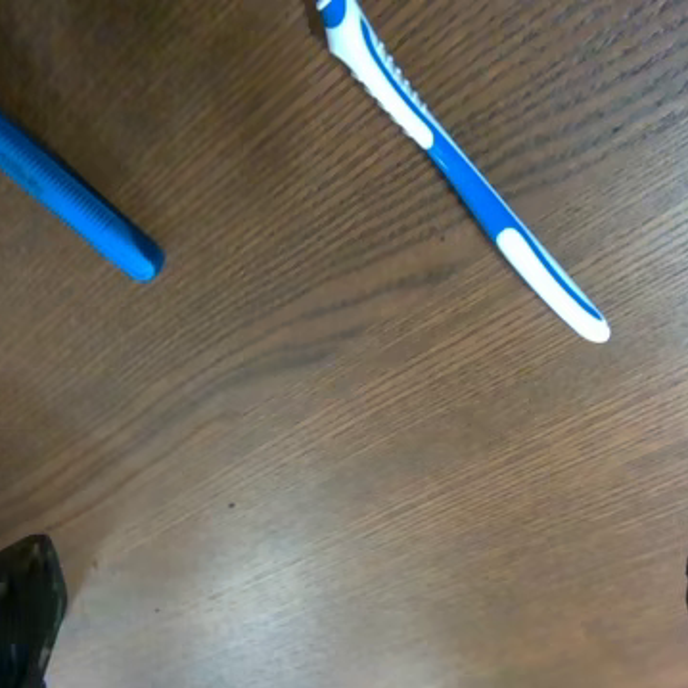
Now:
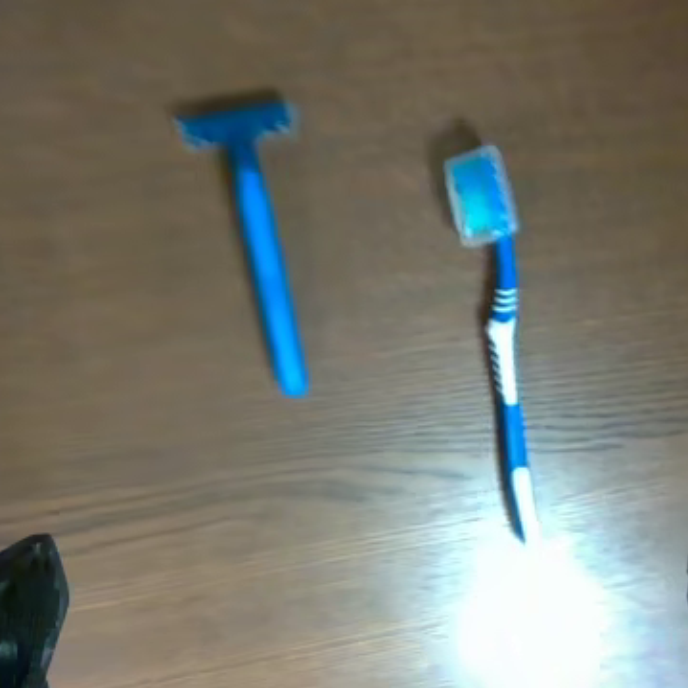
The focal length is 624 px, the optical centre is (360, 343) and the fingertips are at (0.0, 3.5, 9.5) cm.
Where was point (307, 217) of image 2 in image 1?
[15, 42]
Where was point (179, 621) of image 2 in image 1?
[230, 529]
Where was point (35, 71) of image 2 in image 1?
out of view
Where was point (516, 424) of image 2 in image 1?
[462, 171]
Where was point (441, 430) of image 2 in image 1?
[373, 225]
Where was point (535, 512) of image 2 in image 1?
[573, 282]
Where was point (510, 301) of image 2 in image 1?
out of view
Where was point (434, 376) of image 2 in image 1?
[312, 159]
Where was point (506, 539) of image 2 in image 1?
[556, 328]
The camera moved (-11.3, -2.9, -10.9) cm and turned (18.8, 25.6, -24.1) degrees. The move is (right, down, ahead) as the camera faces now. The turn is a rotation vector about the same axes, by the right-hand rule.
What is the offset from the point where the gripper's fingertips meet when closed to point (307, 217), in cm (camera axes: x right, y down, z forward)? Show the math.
In image 1: (15, 42)
Lens distortion: small
Corrected for the turn = (15, 42) rotated by (-18.8, -25.6, 24.1) degrees = (-210, 7)
Disparity in x = -210 - 307 = -517 px
Pixels from centre = -210 - 360 = -570 px
Depth = (focal length * move right - pixels from centre * move ahead) / disparity = (624 * (-11.3) - (-570) * (-10.9)) / (-517) = (-7051.2 - 6213) / (-517) = -13264.2 / (-517) = 25.7 cm
Right of the camera = (x - centre x) * depth / focal length = (307 - 360) * 25.7 / 624 = -2.2 cm
Down from the camera = (y - centre y) * depth / focal length = (217 - 343) * 25.7 / 624 = -5.2 cm
From the fingertips = (right, down, depth) - fingertips = (-2.2, -5.2, 25.7) - (0.0, 3.5, 9.5) = (-2.2, -8.7, 16.2) cm
Between the fingers? no
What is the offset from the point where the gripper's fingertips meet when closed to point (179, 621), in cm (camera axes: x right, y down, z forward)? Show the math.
In image 1: (230, 529)
Lens distortion: small
Corrected for the turn = (230, 529) rotated by (-18.8, -25.6, 24.1) degrees = (-339, 695)
Disparity in x = -339 - 179 = -518 px
Pixels from centre = -339 - 360 = -699 px
Depth = (focal length * move right - pixels from centre * move ahead) / disparity = (624 * (-11.3) - (-699) * (-10.9)) / (-518) = (-7051.2 - 7619.1) / (-518) = -14670.3 / (-518) = 28.3 cm
Right of the camera ≈ -8.3 cm
Down from the camera ≈ 12.8 cm
From the fingertips = (right, down, depth) - fingertips = (-8.3, 12.8, 28.3) - (0.0, 3.5, 9.5) = (-8.3, 9.3, 18.8) cm
Between the fingers? no
